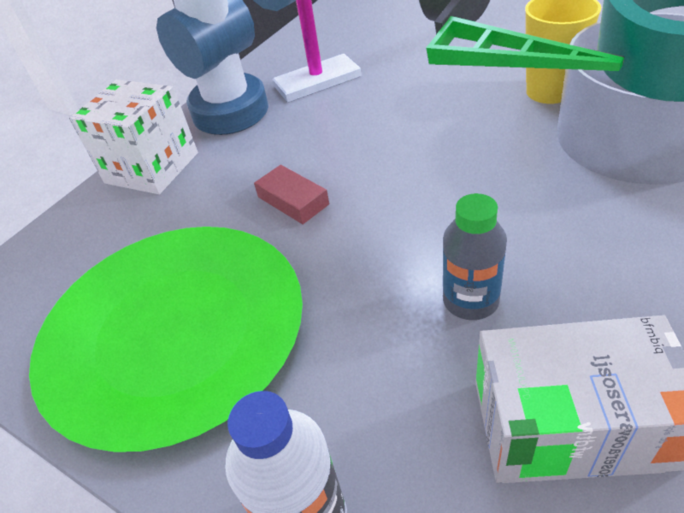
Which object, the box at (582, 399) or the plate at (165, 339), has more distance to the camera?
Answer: the plate
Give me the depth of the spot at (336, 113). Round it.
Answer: 71 centimeters
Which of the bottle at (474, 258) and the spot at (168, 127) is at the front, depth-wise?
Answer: the bottle at (474, 258)
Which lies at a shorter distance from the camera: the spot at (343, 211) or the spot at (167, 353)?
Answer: the spot at (167, 353)
